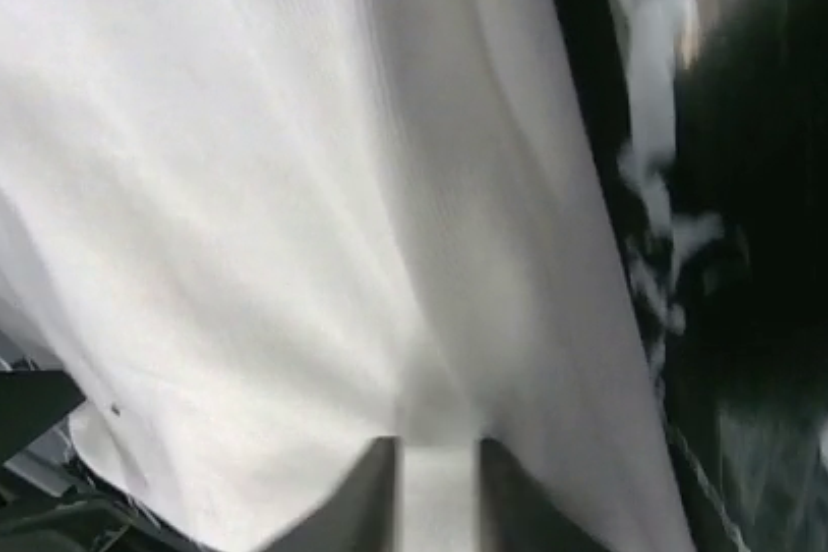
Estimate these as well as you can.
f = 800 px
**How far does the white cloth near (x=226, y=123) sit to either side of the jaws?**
Left: 3.5 cm

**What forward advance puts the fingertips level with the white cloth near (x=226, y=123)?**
Approximately 3.6 cm

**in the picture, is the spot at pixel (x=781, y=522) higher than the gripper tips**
No

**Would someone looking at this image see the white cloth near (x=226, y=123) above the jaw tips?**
Yes

